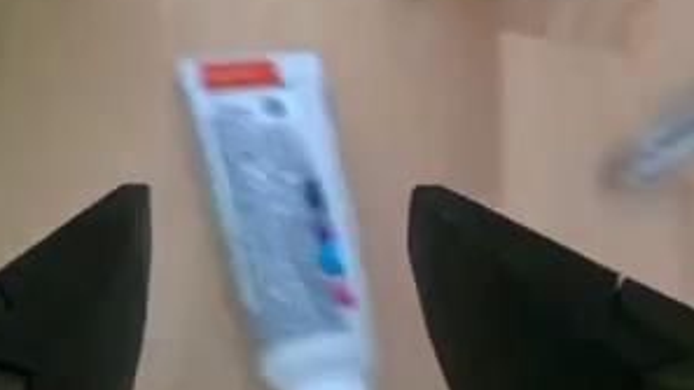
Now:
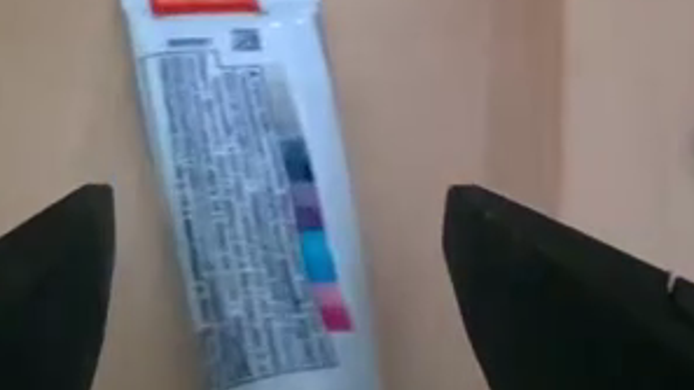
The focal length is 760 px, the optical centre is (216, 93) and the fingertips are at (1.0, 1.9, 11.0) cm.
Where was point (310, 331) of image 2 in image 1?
[327, 308]
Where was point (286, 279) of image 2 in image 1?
[310, 275]
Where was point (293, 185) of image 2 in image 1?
[312, 211]
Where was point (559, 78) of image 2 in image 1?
[499, 128]
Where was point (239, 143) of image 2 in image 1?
[274, 182]
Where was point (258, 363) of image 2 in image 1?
[292, 328]
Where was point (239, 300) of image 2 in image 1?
[279, 290]
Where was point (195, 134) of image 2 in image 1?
[243, 177]
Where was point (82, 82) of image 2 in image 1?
[158, 141]
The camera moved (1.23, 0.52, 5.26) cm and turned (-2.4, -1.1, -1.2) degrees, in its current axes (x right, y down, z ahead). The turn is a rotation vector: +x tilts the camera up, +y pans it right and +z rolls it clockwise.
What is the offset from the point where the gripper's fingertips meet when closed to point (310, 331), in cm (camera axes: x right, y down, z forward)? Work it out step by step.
Match in image 1: (327, 308)
Lens distortion: small
Corrected for the turn = (327, 308) rotated by (2.4, 1.1, 1.2) degrees = (336, 277)
Parallax in y = 277 − 331 = -54 px
Pixels from centre = 277 − 93 = 184 px
Depth = (focal length × move down − pixels from centre × move ahead) ÷ parallax = (760 × 0.52 − 184 × 5.26) ÷ (-54) = (395.2 − 967.84) ÷ (-54) = -572.64 ÷ (-54) = 10.6 cm
Right of the camera = (x − centre x) × depth ÷ focal length = (310 − 216) × 10.6 ÷ 760 = 1.3 cm
Down from the camera = (y − centre y) × depth ÷ focal length = (331 − 93) × 10.6 ÷ 760 = 3.3 cm
Offset = (right, down, depth) − fingertips = (1.3, 3.3, 10.6) − (1.0, 1.9, 11.0) = (0.3, 1.4, -0.4) cm
Would closing now pinch that exact spot? maybe
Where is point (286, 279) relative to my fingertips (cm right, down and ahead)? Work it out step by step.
Match in image 1: (310, 275)
Lens distortion: small
Corrected for the turn = (310, 275) rotated by (2.4, 1.1, 1.2) degrees = (320, 244)
Parallax in y = 244 − 279 = -35 px
Pixels from centre = 244 − 93 = 151 px
Depth = (focal length × move down − pixels from centre × move ahead) ÷ parallax = (760 × 0.52 − 151 × 5.26) ÷ (-35) = (395.2 − 794.26) ÷ (-35) = -399.06 ÷ (-35) = 11.4 cm
Right of the camera = (x − centre x) × depth ÷ focal length = (286 − 216) × 11.4 ÷ 760 = 1.1 cm
Down from the camera = (y − centre y) × depth ÷ focal length = (279 − 93) × 11.4 ÷ 760 = 2.8 cm
Offset = (right, down, depth) − fingertips = (1.1, 2.8, 11.4) − (1.0, 1.9, 11.0) = (0.1, 0.9, 0.4) cm
Would closing now pinch that exact spot? yes
